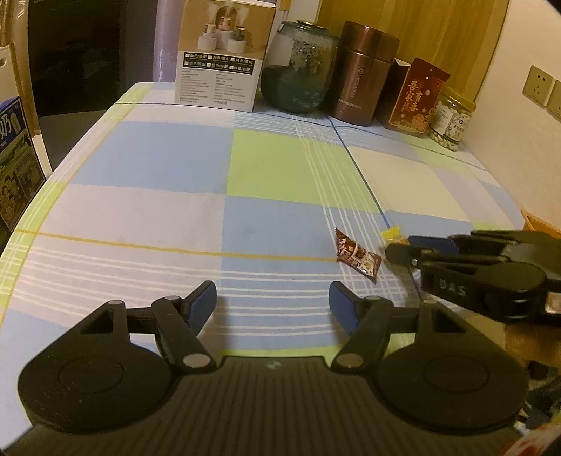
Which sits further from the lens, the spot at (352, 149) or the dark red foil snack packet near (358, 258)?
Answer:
the spot at (352, 149)
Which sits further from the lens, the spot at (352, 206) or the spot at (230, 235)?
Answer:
the spot at (352, 206)
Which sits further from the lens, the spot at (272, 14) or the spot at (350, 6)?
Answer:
the spot at (350, 6)
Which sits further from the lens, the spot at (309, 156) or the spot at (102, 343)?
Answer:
the spot at (309, 156)
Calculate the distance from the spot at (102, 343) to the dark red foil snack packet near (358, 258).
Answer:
roughly 8.0 inches
